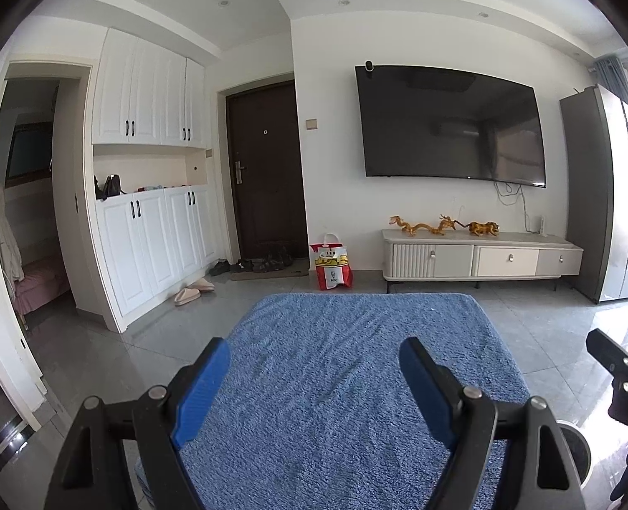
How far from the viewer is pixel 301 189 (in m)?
2.566

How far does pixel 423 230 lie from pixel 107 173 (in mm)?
2461

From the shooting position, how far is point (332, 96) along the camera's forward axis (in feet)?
5.621

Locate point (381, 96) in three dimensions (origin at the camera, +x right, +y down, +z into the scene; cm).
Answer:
(48.6, -116.6, 157.8)

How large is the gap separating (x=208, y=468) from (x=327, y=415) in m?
0.186

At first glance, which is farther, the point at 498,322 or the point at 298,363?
the point at 498,322

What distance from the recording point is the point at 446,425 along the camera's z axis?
0.061m

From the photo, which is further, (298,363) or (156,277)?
(156,277)

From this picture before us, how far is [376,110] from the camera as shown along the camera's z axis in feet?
5.304

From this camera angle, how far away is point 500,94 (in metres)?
1.330

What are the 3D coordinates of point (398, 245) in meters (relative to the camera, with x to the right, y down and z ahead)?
(0.549, -0.066, 1.621)

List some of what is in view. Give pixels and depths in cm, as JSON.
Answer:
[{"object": "red-and-white bag", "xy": [332, 264], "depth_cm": 182.0}]

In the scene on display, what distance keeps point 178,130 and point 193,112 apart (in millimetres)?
330

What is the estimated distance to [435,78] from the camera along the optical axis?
1442mm

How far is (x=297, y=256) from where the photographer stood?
2.693m

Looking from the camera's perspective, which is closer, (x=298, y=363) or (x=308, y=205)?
(x=298, y=363)

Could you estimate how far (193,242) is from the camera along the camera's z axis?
2.316 m

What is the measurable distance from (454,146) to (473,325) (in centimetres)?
160.5
